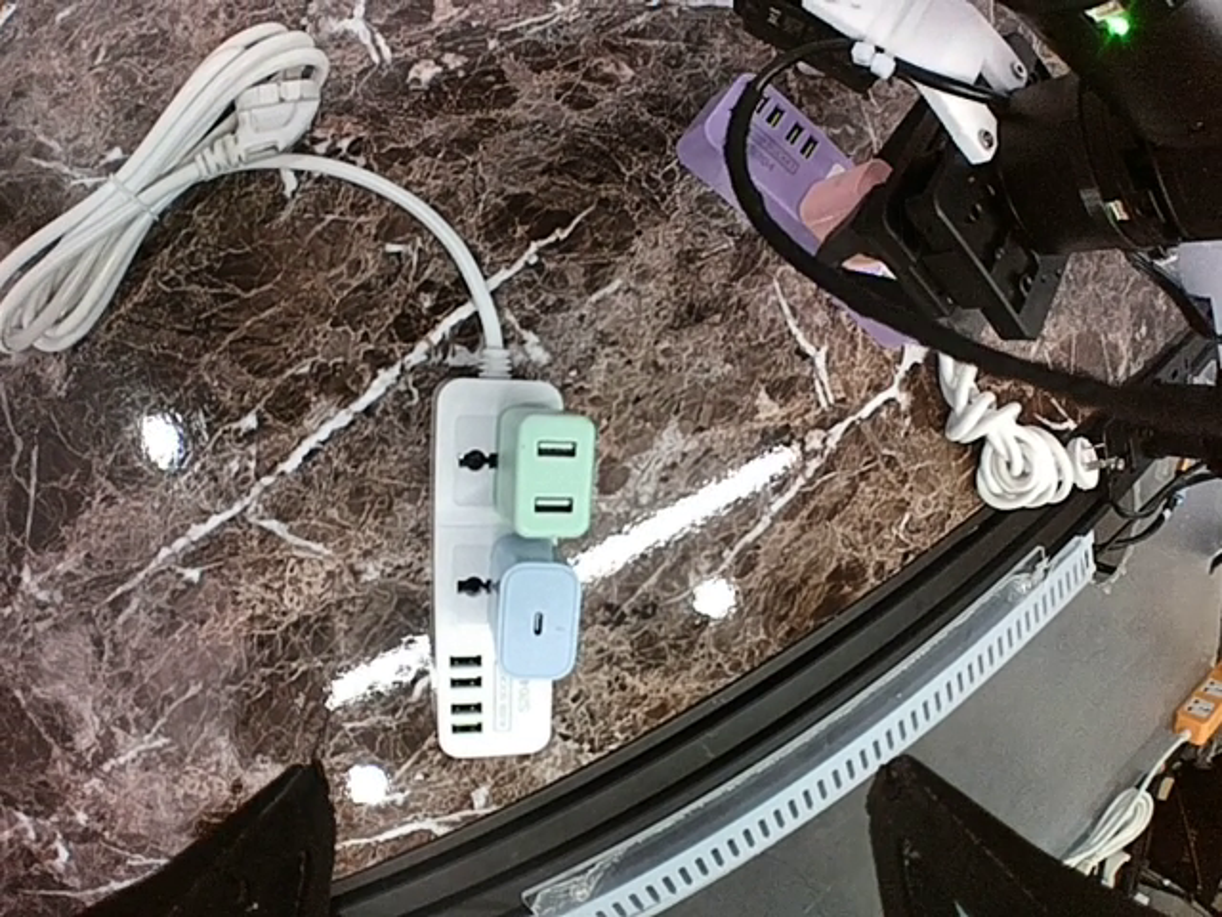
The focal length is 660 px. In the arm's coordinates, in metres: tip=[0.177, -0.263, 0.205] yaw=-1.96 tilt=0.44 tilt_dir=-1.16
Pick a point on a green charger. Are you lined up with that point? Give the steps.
Green charger: pixel (545, 447)
Going straight down, the gripper lands at: (471, 560)
Error right in the image ≈ 0.020 m
Error up in the image ≈ 0.046 m
Image right, in the arm's axes = (cos(yaw), sin(yaw)) = (cos(-1.96), sin(-1.96)) = (-0.379, -0.925)
Image up, in the arm's axes = (-sin(yaw), cos(yaw)) = (0.925, -0.379)
Move = error right · image right + error up · image up = 0.020 · (-0.379, -0.925) + 0.046 · (0.925, -0.379) = (0.035, -0.036) m
New position = tip + move = (0.177, -0.263) + (0.035, -0.036) = (0.212, -0.299) m
Length of the move = √(0.035² + (-0.036)²) = 0.050 m
Lined up (within 0.02 m)? 0.050 ≥ 0.02, so no
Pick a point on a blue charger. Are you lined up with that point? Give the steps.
Blue charger: pixel (537, 610)
Going straight down, the gripper lands at: (471, 560)
Error right in the image ≈ 0.016 m
Error up in the image ≈ -0.008 m
Image right, in the arm's axes = (cos(yaw), sin(yaw)) = (cos(-1.96), sin(-1.96)) = (-0.379, -0.925)
Image up, in the arm's axes = (-sin(yaw), cos(yaw)) = (0.925, -0.379)
Move = error right · image right + error up · image up = 0.016 · (-0.379, -0.925) + (-0.008) · (0.925, -0.379) = (-0.013, -0.012) m
New position = tip + move = (0.177, -0.263) + (-0.013, -0.012) = (0.164, -0.275) m
Length of the move = √((-0.013)² + (-0.012)²) = 0.018 m
Lined up (within 0.02 m)? 0.018 < 0.02, so yes
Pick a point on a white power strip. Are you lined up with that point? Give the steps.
White power strip: pixel (493, 715)
Going straight down, the gripper lands at: (471, 560)
Error right in the image ≈ 0.005 m
Error up in the image ≈ -0.069 m
Image right, in the arm's axes = (cos(yaw), sin(yaw)) = (cos(-1.96), sin(-1.96)) = (-0.379, -0.925)
Image up, in the arm's axes = (-sin(yaw), cos(yaw)) = (0.925, -0.379)
Move = error right · image right + error up · image up = 0.005 · (-0.379, -0.925) + (-0.069) · (0.925, -0.379) = (-0.066, 0.022) m
New position = tip + move = (0.177, -0.263) + (-0.066, 0.022) = (0.111, -0.241) m
Length of the move = √((-0.066)² + 0.022²) = 0.070 m
Lined up (within 0.02 m)? 0.070 ≥ 0.02, so no
